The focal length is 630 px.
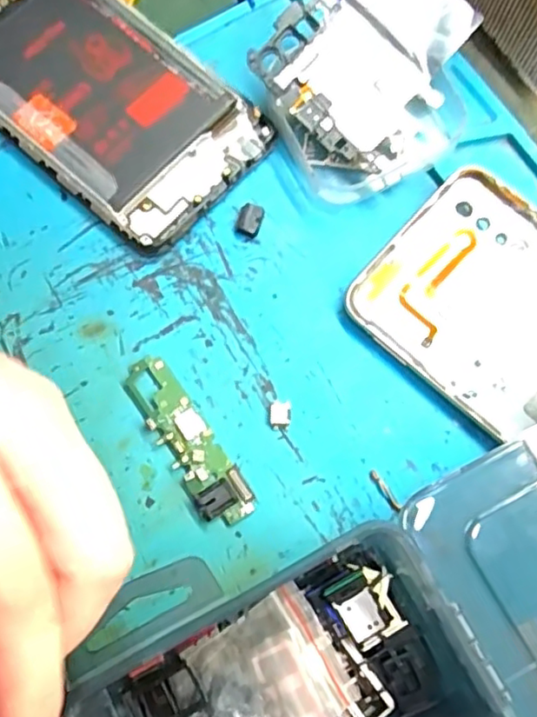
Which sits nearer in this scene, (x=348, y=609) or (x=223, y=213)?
(x=348, y=609)

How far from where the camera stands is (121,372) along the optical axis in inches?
8.97

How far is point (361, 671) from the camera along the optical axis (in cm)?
19.0

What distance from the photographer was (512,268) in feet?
0.794

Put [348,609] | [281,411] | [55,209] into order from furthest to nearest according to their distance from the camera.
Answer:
[55,209] → [281,411] → [348,609]

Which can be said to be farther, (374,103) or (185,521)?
(374,103)

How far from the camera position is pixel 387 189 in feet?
0.824

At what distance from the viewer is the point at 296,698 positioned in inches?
7.31

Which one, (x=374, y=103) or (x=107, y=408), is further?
(x=374, y=103)

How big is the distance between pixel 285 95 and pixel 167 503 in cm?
15.7

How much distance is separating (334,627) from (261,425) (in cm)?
7.3

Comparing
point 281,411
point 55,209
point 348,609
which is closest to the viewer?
point 348,609

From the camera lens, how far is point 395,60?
0.824 ft

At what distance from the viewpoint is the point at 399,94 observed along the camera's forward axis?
0.827ft

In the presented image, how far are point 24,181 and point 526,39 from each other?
0.201 meters

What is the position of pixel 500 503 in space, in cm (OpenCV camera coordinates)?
(7.5, 4.7, 20.2)

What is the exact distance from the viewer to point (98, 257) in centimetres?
24.2

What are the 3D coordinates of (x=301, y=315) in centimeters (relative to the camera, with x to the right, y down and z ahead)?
(1.2, -1.5, 23.9)

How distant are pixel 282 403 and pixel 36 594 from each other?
4.48 inches

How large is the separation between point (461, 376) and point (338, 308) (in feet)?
0.168

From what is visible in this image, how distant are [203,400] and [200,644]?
83mm

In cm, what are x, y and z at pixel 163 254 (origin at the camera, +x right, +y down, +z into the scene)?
(-3.9, -3.8, 24.2)

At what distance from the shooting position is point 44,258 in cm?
24.1
